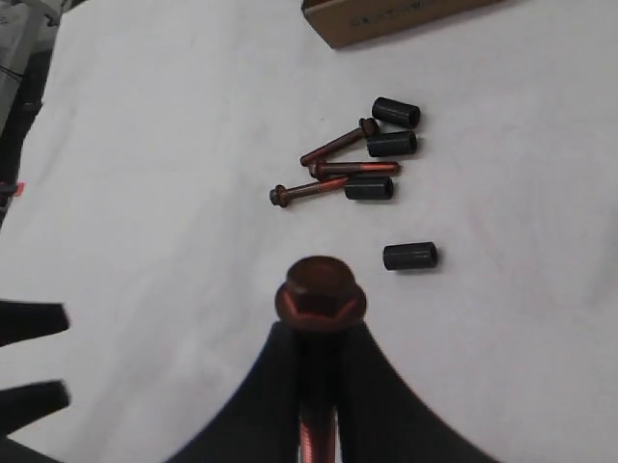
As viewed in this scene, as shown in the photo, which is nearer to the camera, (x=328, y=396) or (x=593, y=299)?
(x=328, y=396)

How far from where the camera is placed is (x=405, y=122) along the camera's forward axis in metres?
0.354

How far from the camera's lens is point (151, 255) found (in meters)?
0.482

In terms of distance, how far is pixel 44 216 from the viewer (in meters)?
0.604

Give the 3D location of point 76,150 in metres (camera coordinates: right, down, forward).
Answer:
(-0.302, -0.077, 0.609)

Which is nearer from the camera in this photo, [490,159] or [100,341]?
[490,159]

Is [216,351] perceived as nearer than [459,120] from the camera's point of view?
No

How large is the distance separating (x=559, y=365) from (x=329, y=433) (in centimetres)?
21.6

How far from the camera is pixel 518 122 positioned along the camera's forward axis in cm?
32.3

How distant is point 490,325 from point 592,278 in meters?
0.064

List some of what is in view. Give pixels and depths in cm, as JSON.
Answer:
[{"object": "copper-coloured hex-flanged bolt", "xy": [320, 292], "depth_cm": 9.4}, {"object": "lone black cylindrical sleeve", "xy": [410, 256], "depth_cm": 32.1}]

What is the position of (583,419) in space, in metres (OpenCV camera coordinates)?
(0.147, 0.114, 0.261)

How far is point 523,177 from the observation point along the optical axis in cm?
31.2

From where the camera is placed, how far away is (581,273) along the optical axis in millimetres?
280

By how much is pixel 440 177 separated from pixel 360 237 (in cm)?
7.4

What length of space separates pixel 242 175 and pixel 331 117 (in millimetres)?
102

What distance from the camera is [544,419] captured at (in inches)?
10.65

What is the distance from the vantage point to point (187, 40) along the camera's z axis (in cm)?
54.7
